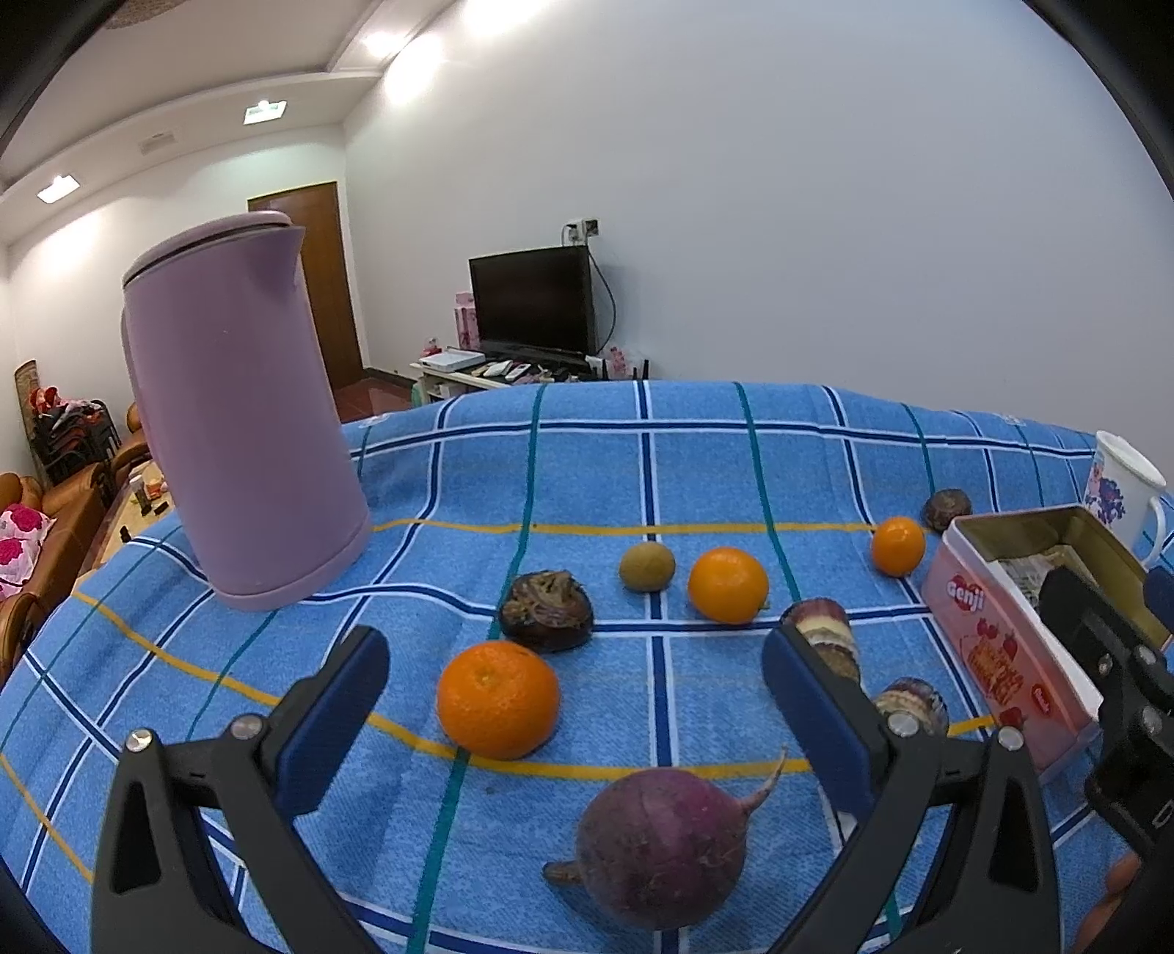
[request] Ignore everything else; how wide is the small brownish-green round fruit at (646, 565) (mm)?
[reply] That'd be about 31 mm.
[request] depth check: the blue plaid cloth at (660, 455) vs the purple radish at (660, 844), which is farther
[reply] The blue plaid cloth is more distant.
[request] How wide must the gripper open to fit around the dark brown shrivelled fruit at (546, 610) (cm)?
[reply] 4.4 cm
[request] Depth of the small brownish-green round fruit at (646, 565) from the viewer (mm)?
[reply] Close to 230 mm.
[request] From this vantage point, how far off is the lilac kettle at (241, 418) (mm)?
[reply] About 191 mm.
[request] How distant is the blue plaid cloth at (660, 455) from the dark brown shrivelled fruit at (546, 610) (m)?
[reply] Close to 0.154 m.
